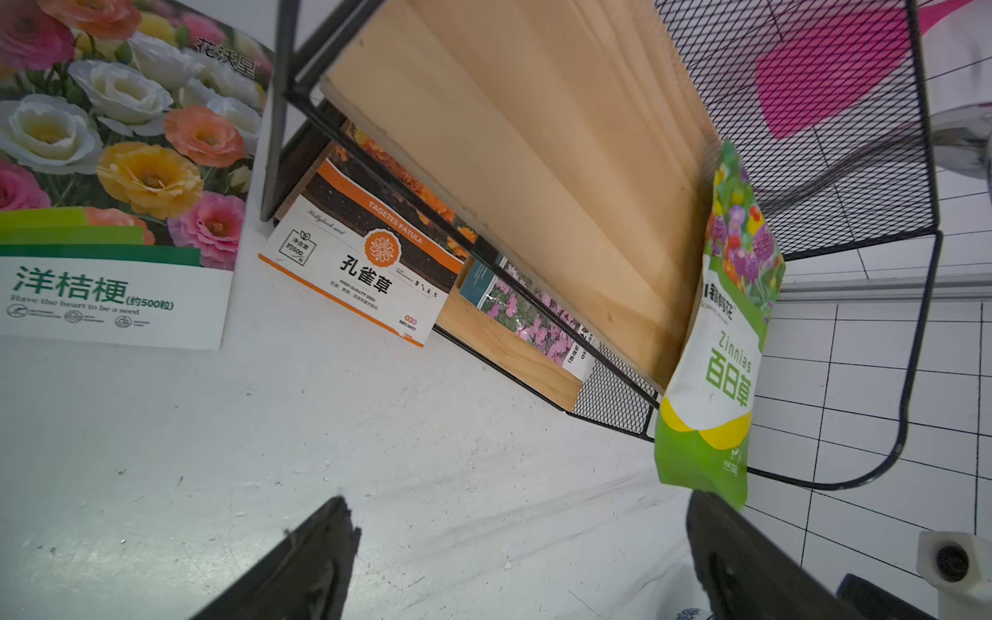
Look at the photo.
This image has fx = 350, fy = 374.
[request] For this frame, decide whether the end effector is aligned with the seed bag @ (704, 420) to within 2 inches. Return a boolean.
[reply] False
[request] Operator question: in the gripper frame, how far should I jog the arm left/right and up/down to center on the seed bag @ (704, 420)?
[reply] 4.0 inches to the right, 1.5 inches down
